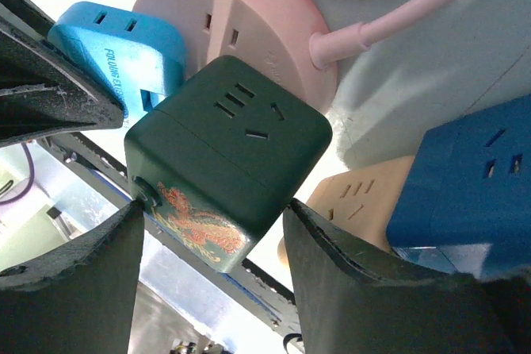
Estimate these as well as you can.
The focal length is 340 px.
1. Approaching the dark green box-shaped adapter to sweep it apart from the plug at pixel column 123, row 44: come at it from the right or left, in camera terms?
Left.
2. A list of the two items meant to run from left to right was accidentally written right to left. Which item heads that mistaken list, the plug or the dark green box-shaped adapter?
The dark green box-shaped adapter.
